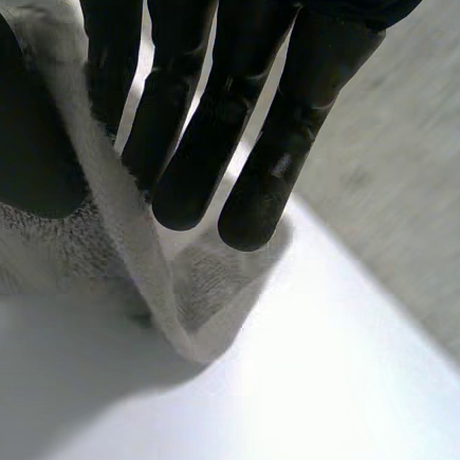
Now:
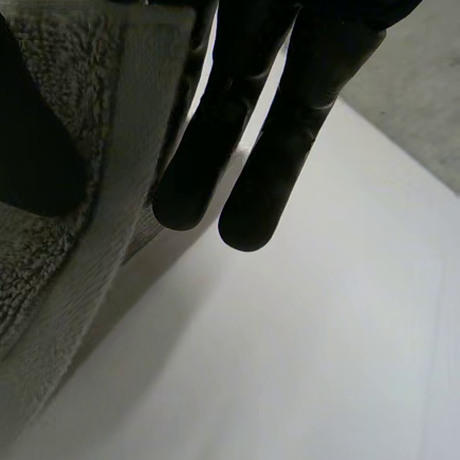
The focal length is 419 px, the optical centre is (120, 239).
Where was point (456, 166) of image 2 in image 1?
out of view
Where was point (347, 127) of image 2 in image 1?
[394, 327]
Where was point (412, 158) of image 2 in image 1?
[458, 369]
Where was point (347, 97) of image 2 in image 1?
[391, 292]
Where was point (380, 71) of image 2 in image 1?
[428, 275]
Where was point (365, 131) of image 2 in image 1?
[410, 333]
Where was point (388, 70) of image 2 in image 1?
[437, 276]
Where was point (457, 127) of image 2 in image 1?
out of view
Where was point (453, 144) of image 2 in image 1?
out of view
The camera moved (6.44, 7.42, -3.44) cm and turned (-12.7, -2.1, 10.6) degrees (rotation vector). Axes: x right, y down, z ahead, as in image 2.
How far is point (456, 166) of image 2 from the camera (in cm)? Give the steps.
Match in image 1: out of view, so can't triangulate
Estimated depth ≈ 51.9 cm
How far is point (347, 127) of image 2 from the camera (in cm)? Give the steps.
Match in image 1: (394, 327)
Lens distortion: small
Corrected for the turn = (394, 327) rotated by (12.7, 2.1, -10.6) degrees = (417, 181)
Parallax in x = 417 − 347 = 70 px
Pixels from centre = 417 − 120 = 297 px
Depth = (focal length × move right − pixels from centre × move ahead) / parallax = (419 × 6.44 − 297 × (-3.44)) / 70 = (2698.36 − (-1021.68)) / 70 = 3720.04 / 70 = 53.1 cm
